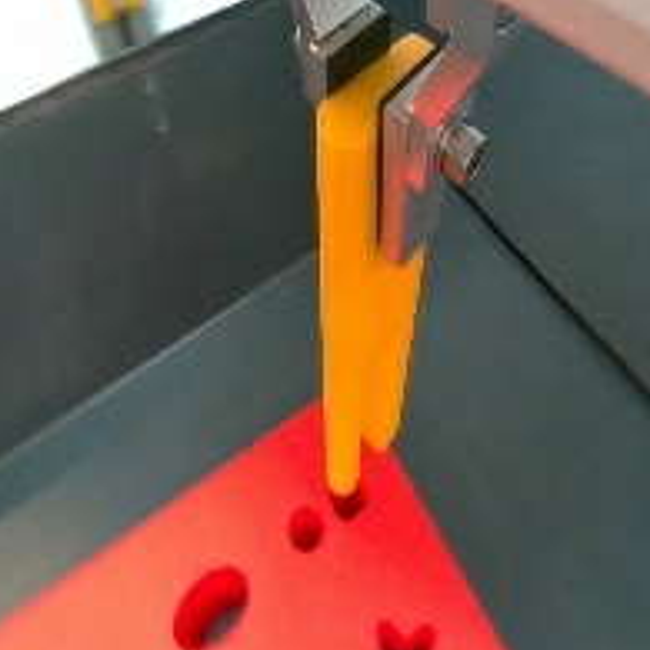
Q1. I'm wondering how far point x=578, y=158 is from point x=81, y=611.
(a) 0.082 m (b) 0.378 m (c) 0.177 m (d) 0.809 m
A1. b

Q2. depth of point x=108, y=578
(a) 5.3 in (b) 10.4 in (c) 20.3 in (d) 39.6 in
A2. b

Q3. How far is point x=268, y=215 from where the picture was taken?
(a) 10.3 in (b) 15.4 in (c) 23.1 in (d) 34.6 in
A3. b

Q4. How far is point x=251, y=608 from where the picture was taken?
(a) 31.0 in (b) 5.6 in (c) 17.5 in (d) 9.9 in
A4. d

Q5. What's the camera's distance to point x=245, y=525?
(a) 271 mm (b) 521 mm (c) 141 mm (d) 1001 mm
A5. a

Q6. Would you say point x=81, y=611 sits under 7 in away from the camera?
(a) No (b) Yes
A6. a

